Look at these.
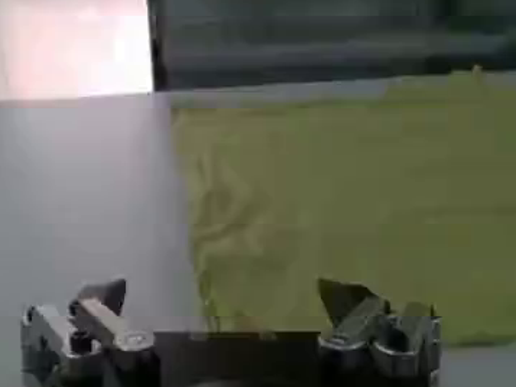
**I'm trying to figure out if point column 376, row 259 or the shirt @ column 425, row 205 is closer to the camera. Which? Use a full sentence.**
Between point column 376, row 259 and the shirt @ column 425, row 205, the lens is nearest to point column 376, row 259.

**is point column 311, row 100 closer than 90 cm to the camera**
yes

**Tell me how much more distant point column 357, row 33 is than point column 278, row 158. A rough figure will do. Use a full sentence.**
The distance from the camera to point column 357, row 33 exceeds that to point column 278, row 158 by 89 cm.

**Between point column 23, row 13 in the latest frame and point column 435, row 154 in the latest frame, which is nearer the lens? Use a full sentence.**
Point column 435, row 154 in the latest frame and point column 23, row 13 in the latest frame differ in depth, and the closer of them is point column 435, row 154 in the latest frame.

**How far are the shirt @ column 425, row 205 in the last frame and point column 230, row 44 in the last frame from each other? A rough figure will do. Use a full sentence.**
The vector from the shirt @ column 425, row 205 in the last frame to point column 230, row 44 in the last frame has a length of 98 cm.

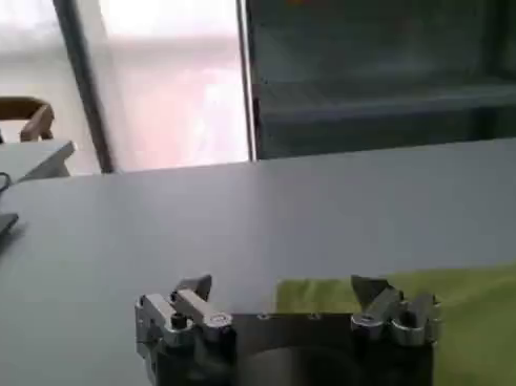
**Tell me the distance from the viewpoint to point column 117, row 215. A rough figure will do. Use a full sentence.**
The camera is separated from point column 117, row 215 by 36 cm.

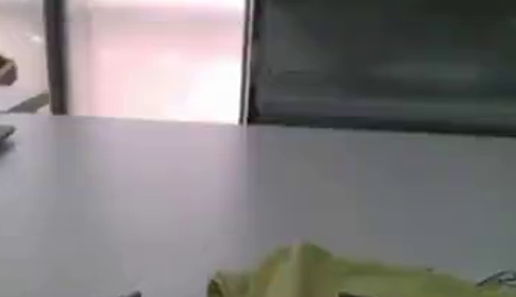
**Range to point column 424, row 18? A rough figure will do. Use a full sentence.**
Point column 424, row 18 lies at roughly 151 cm from the camera.

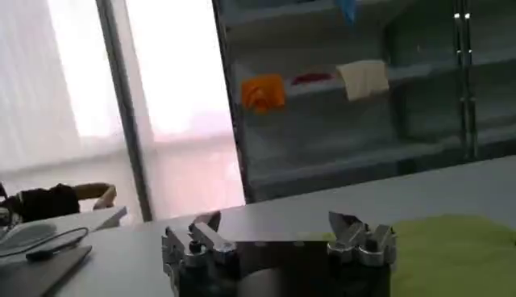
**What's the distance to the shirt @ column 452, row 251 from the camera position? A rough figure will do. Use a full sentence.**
In this image, the depth of the shirt @ column 452, row 251 is roughly 31 cm.

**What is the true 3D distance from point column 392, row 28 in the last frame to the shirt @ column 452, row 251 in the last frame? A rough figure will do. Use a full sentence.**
A string stretched from point column 392, row 28 in the last frame to the shirt @ column 452, row 251 in the last frame would measure 152 cm.

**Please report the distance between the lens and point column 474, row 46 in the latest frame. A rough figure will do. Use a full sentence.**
The camera depth at point column 474, row 46 in the latest frame is 152 cm.

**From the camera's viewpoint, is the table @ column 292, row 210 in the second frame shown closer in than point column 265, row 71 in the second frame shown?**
yes

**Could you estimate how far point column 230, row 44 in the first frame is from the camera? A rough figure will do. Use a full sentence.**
The camera depth at point column 230, row 44 in the first frame is 125 cm.

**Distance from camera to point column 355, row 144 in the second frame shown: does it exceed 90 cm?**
yes

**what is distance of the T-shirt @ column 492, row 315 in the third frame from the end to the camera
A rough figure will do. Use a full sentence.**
The camera depth at the T-shirt @ column 492, row 315 in the third frame from the end is 21 cm.

